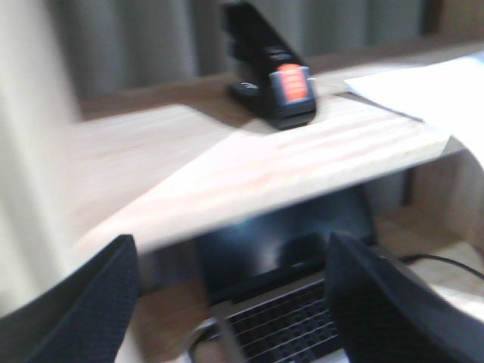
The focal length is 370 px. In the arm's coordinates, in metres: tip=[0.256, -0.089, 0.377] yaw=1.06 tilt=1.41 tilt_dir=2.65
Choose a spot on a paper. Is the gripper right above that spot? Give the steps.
Paper: at (441, 94)
Where the gripper would land: (244, 340)
Offset right in the image ≈ 0.190 m
Offset up in the image ≈ 0.240 m
Image right, in the arm's axes = (cos(yaw), sin(yaw)) = (cos(1.06), sin(1.06)) = (0.489, 0.872)
Image up, in the arm's axes = (-sin(yaw), cos(yaw)) = (-0.872, 0.489)
Move = offset right · image right + offset up · image up = 0.190 · (0.489, 0.872) + 0.240 · (-0.872, 0.489) = (-0.116, 0.283) m
New position = tip + move = (0.256, -0.089) + (-0.116, 0.283) = (0.140, 0.194) m
Distance to move = √((-0.116)² + 0.283²) = 0.306 m
Lined up (within 0.02 m)? 0.306 ≥ 0.02, so no
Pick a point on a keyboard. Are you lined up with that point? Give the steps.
Keyboard: at (290, 329)
Where the gripper would land: (244, 340)
Offset right in the image ≈ 0.045 m
Offset up in the image ≈ 0.233 m
Image right, in the arm's axes = (cos(yaw), sin(yaw)) = (cos(1.06), sin(1.06)) = (0.489, 0.872)
Image up, in the arm's axes = (-sin(yaw), cos(yaw)) = (-0.872, 0.489)
Move = offset right · image right + offset up · image up = 0.045 · (0.489, 0.872) + 0.233 · (-0.872, 0.489) = (-0.181, 0.153) m
New position = tip + move = (0.256, -0.089) + (-0.181, 0.153) = (0.075, 0.064) m
Distance to move = √((-0.181)² + 0.153²) = 0.237 m
Lined up (within 0.02 m)? 0.237 ≥ 0.02, so no
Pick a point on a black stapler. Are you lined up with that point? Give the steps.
Black stapler: at (276, 91)
Where the gripper would land: (244, 340)
Offset right in the image ≈ 0.035 m
Offset up in the image ≈ 0.200 m
Image right, in the arm's axes = (cos(yaw), sin(yaw)) = (cos(1.06), sin(1.06)) = (0.489, 0.872)
Image up, in the arm's axes = (-sin(yaw), cos(yaw)) = (-0.872, 0.489)
Move = offset right · image right + offset up · image up = 0.035 · (0.489, 0.872) + 0.200 · (-0.872, 0.489) = (-0.157, 0.128) m
New position = tip + move = (0.256, -0.089) + (-0.157, 0.128) = (0.099, 0.039) m
Distance to move = √((-0.157)² + 0.128²) = 0.203 m
Lined up (within 0.02 m)? 0.203 ≥ 0.02, so no
